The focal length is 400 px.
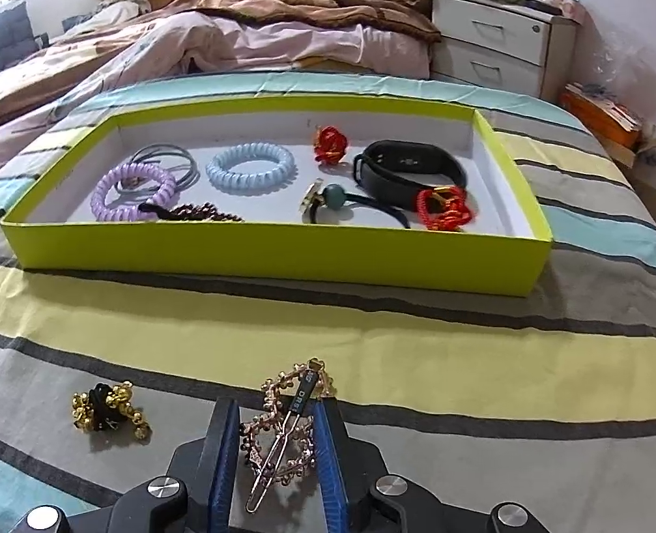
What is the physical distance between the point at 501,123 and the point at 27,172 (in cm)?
42.3

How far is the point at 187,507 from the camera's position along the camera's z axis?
67 mm

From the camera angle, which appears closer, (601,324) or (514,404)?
(514,404)

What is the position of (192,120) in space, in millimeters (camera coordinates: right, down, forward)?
(-99, -114, 279)

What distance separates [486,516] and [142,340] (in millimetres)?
145

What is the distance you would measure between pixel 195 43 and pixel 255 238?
0.77 m

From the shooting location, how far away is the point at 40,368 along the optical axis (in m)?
0.14

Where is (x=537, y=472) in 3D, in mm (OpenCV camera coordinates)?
(78, 69, 115)

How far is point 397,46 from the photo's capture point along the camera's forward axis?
1.07 m

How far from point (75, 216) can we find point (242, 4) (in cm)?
110.7

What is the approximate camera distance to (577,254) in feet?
0.64

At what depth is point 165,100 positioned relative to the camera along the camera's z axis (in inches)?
14.69

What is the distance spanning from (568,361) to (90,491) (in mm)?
196

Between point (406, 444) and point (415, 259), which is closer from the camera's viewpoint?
point (406, 444)

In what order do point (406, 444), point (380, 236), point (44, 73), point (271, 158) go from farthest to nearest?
point (44, 73) → point (271, 158) → point (380, 236) → point (406, 444)

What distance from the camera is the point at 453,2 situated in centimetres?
101.3

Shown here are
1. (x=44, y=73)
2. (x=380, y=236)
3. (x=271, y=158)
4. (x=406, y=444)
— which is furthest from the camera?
(x=44, y=73)

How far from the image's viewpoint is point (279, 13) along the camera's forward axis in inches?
36.74

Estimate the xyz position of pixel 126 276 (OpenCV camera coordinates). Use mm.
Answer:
(-100, 3, 182)

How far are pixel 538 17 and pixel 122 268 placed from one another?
122.1 cm

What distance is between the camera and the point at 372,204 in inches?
8.51

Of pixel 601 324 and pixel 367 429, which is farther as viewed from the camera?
pixel 601 324

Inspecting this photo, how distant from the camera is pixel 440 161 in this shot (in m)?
0.24
